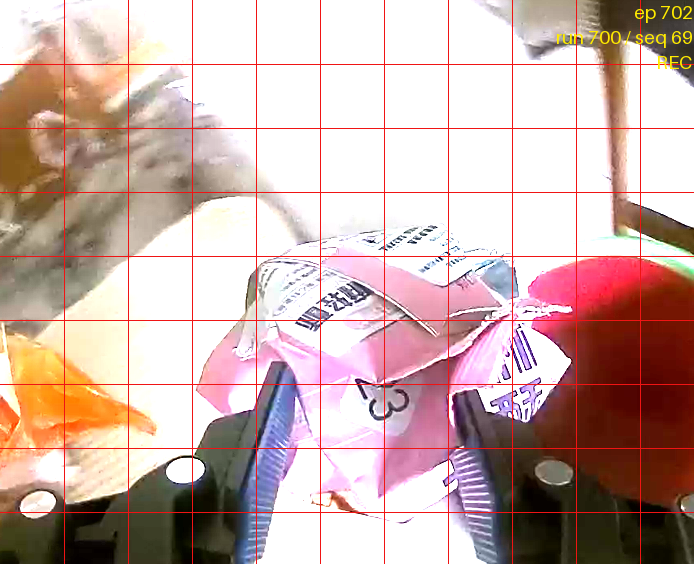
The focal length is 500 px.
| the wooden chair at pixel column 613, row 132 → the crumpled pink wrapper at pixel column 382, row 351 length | 0.471 m. |
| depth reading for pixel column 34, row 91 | 0.650 m. |
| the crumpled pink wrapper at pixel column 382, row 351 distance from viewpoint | 0.118 m. |
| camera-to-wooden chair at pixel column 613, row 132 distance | 0.459 m. |
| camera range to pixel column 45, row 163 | 0.732 m. |
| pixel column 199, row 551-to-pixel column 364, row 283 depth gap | 0.068 m. |
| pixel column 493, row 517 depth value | 0.073 m. |
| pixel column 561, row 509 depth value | 0.067 m. |
